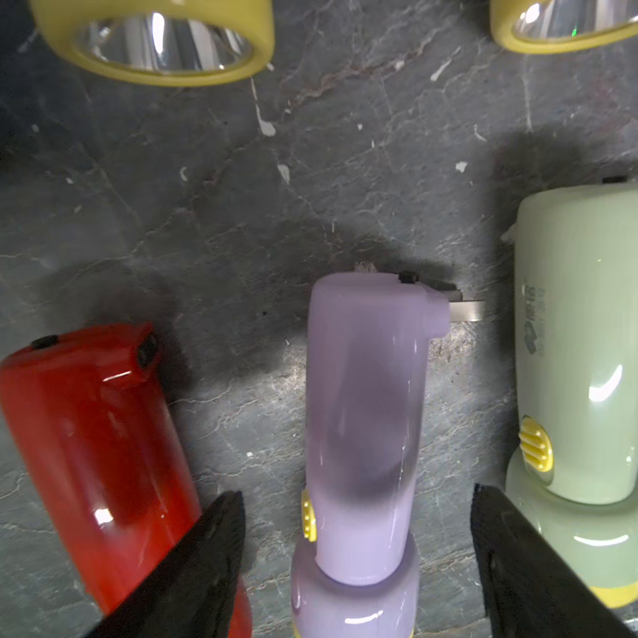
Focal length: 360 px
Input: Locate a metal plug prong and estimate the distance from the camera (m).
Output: (461, 307), 0.13 metres
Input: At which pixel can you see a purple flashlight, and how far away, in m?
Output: (364, 419), 0.10 metres
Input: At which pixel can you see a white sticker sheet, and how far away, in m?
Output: I don't see the white sticker sheet anywhere in the frame.
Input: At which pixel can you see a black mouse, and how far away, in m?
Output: I can't tell, because I don't see any black mouse.
